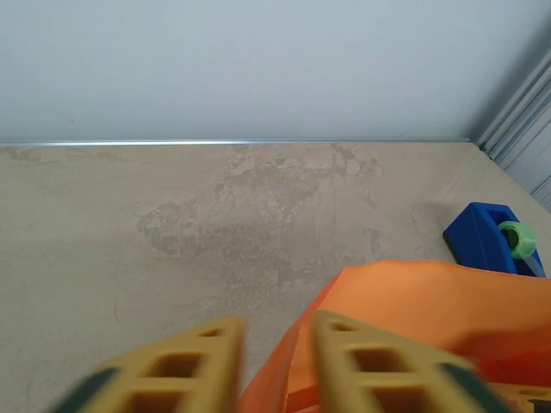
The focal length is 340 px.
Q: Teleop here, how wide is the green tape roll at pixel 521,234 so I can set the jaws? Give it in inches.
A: 1.2
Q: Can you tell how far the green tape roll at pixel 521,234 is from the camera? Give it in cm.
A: 38.0
